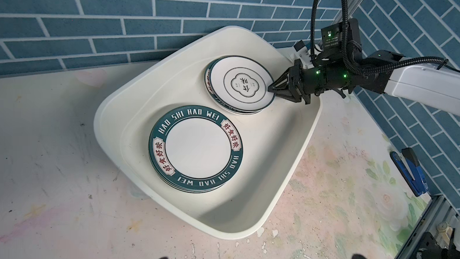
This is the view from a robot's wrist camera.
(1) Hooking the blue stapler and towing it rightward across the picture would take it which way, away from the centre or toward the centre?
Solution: away from the centre
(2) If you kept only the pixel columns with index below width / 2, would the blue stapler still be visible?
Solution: no
